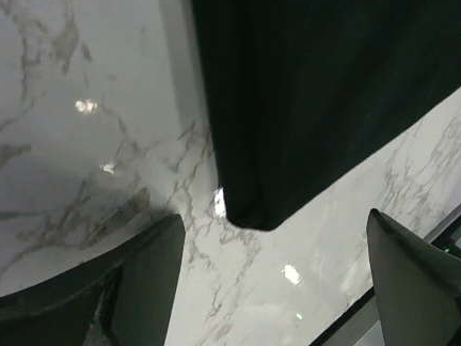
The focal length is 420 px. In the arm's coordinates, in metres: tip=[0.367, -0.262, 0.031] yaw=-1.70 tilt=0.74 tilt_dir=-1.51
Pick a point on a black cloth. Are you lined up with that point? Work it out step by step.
Black cloth: at (342, 21)
Where the gripper would land, going straight down: (262, 212)
Gap right in the picture ≈ 0.032 m
Gap up in the picture ≈ 0.063 m
Picture right, in the arm's axes = (cos(yaw), sin(yaw)) = (cos(-1.70), sin(-1.70)) = (-0.129, -0.992)
Picture up, in the arm's axes = (-sin(yaw), cos(yaw)) = (0.992, -0.129)
Move = gap right * picture right + gap up * picture up = 0.032 * (-0.129, -0.992) + 0.063 * (0.992, -0.129) = (0.058, -0.040) m
Target = tip + move = (0.367, -0.262) + (0.058, -0.040) = (0.425, -0.302) m
Distance to move = sqrt(0.058^2 + (-0.040)^2) = 0.070 m
Lined up (within 0.02 m)? 0.070 >= 0.02, so no
